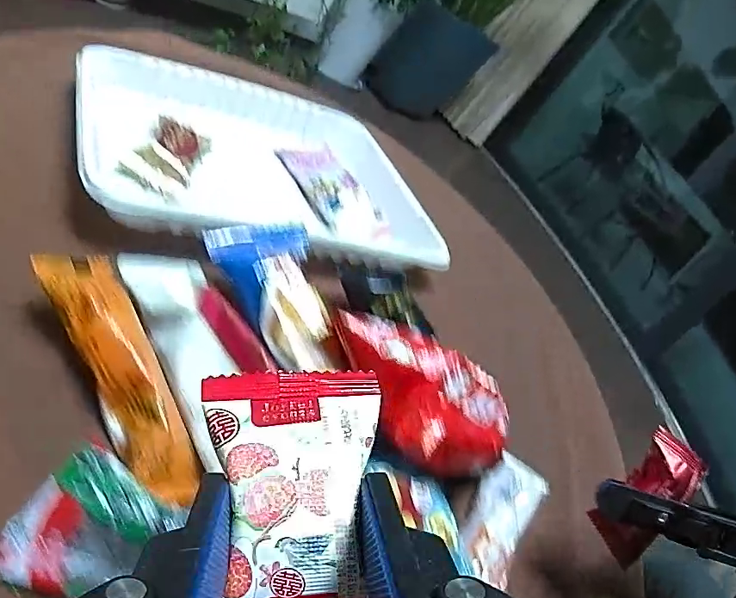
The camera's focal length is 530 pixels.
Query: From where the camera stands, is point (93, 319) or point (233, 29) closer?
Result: point (93, 319)
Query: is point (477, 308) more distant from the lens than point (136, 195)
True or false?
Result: true
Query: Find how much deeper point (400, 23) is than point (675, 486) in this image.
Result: 187.6 centimetres
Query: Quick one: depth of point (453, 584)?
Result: 7.9 centimetres
